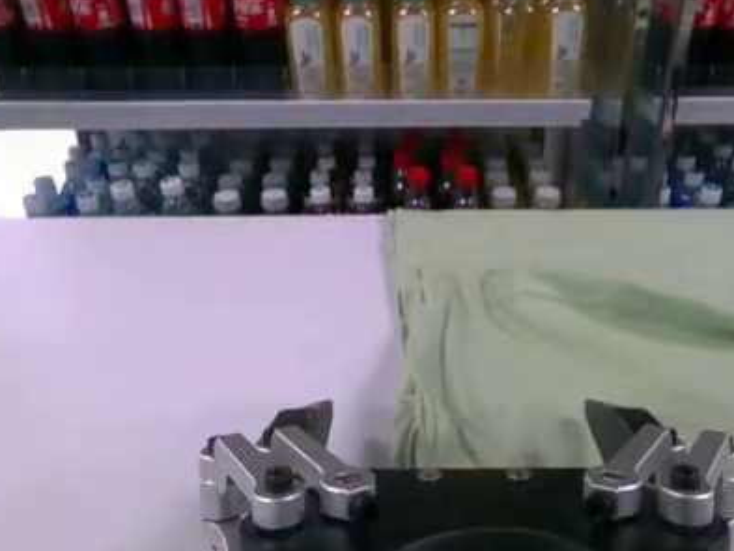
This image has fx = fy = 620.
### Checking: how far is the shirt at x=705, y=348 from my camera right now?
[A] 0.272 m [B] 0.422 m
A

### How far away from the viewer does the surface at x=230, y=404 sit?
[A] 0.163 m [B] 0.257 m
B

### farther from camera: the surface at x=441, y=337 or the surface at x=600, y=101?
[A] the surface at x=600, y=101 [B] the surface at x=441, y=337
A

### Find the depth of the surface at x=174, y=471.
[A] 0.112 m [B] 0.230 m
B

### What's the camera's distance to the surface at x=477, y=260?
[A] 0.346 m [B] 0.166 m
A

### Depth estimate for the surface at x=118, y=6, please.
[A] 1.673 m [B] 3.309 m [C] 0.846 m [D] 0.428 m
C

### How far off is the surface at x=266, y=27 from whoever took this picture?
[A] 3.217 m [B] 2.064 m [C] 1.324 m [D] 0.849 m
D

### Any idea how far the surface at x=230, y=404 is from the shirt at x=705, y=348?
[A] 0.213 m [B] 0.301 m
A

